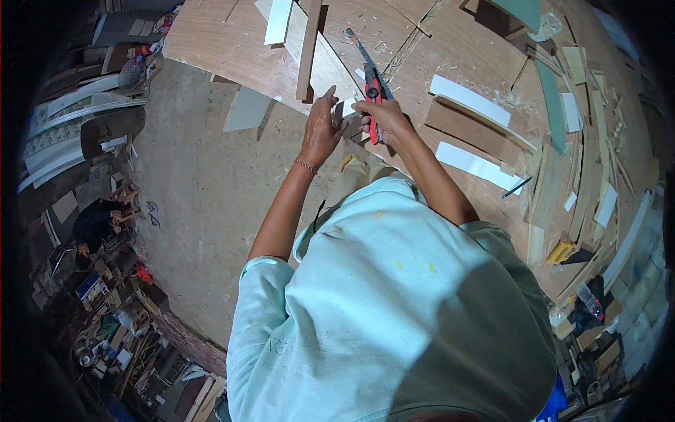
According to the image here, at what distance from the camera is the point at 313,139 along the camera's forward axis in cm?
33.5

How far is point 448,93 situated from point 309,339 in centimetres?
47.2

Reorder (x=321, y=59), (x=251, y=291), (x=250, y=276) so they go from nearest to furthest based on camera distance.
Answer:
(x=251, y=291) < (x=250, y=276) < (x=321, y=59)

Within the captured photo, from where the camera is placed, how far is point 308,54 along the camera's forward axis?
350 mm

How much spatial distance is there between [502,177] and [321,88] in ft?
1.510

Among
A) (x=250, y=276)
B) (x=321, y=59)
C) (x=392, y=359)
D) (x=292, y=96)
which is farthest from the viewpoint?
(x=292, y=96)

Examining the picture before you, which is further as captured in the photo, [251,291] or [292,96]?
[292,96]

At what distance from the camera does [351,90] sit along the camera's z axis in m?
0.383

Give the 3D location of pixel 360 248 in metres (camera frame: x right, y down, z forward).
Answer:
(0.014, 0.038, 0.269)

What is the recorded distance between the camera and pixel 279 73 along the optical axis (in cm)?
39.4

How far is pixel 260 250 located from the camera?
0.326 meters

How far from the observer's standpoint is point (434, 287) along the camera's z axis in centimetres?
20.3

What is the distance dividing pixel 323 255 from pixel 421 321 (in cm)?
13.5

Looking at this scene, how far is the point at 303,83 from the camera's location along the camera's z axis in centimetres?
37.9

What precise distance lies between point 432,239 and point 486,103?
36.4 centimetres

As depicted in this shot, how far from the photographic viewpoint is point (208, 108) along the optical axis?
1.177m

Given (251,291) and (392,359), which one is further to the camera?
(251,291)

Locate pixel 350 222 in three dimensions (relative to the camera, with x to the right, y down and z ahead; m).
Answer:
(0.002, 0.006, 0.323)

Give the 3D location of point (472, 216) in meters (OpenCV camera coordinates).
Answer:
(0.191, -0.003, 0.299)

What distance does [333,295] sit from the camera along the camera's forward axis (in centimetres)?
21.6

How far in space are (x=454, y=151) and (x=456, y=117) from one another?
7.7 centimetres

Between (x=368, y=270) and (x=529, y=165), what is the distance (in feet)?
1.621

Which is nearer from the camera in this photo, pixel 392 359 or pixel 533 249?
pixel 392 359
